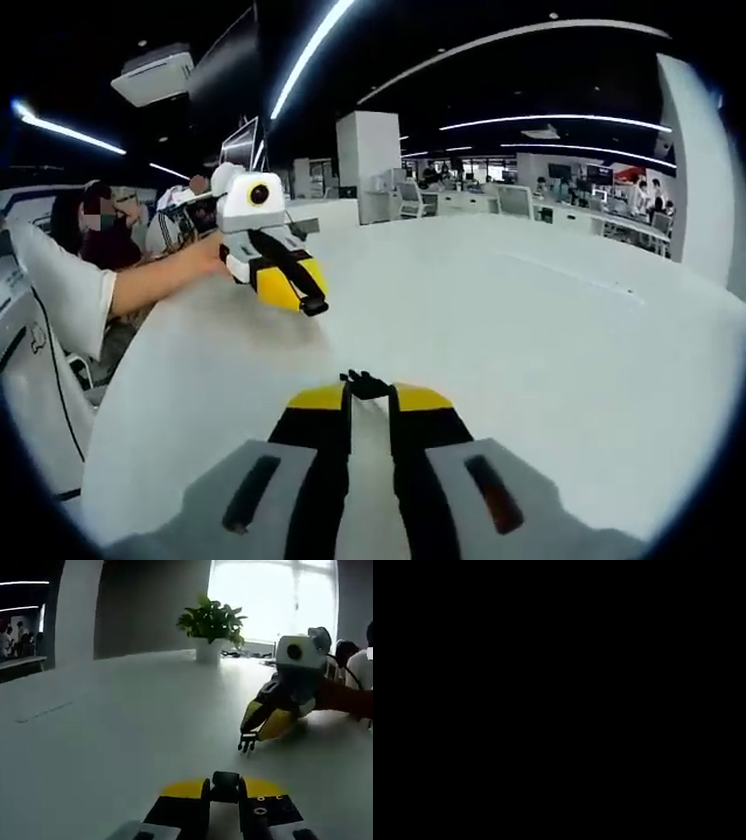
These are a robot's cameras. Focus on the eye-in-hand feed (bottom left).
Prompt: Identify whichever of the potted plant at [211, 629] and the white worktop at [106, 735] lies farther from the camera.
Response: The potted plant

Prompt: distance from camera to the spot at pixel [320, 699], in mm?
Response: About 240 millimeters

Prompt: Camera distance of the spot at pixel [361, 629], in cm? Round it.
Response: About 134 centimeters

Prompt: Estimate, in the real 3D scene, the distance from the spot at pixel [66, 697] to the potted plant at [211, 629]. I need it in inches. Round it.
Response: About 29 inches

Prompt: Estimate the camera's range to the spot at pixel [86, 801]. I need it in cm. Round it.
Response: About 12 centimeters

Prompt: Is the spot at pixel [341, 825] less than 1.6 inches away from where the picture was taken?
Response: Nope

